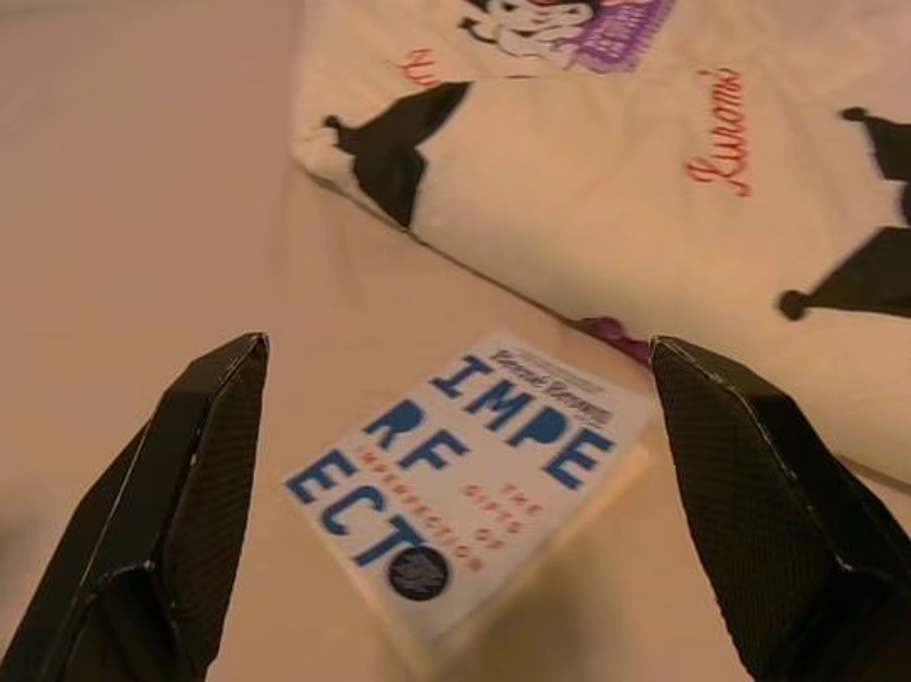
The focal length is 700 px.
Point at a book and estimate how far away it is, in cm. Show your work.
Pixel: (471, 484)
Edges: (349, 575), (580, 369)
Span in the image = √((580 − 349)² + (575 − 369)²) = 310 px
Real span ≈ 19.0 cm
Distance = focal length × real span / span in the image = 700 × 19.0 / 310 = 42.9 cm
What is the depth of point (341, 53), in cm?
65.8
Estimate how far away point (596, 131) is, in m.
0.498
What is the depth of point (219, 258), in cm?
54.9
